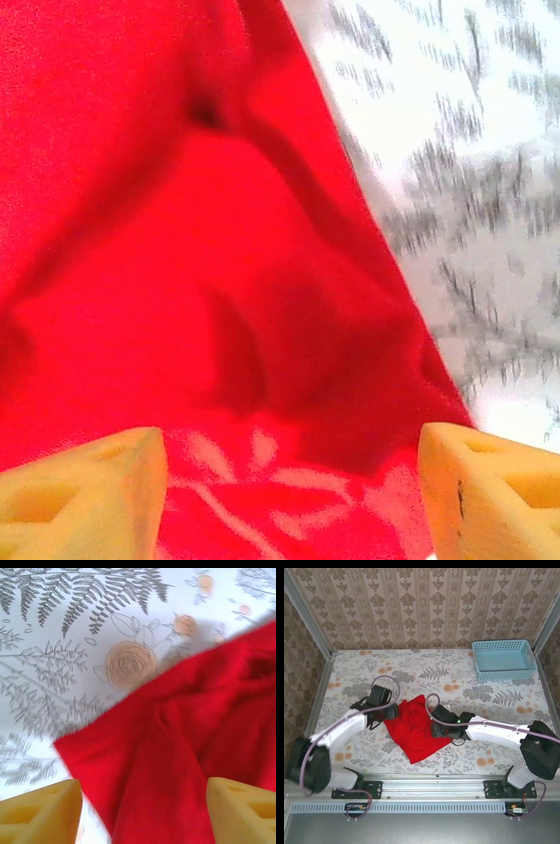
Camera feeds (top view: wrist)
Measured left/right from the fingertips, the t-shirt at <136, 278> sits 5.1 cm to the left.
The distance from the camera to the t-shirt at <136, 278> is 16.2 cm.
